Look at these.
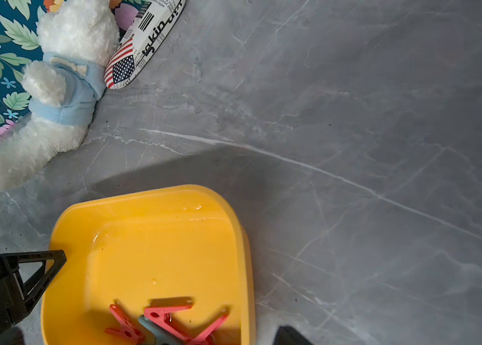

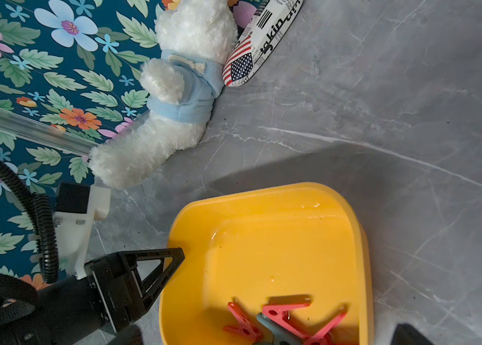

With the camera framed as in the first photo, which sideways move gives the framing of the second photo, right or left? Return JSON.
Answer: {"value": "left"}
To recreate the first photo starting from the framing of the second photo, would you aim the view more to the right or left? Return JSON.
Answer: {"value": "right"}
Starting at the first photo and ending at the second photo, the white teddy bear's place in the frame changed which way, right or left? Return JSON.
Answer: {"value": "right"}
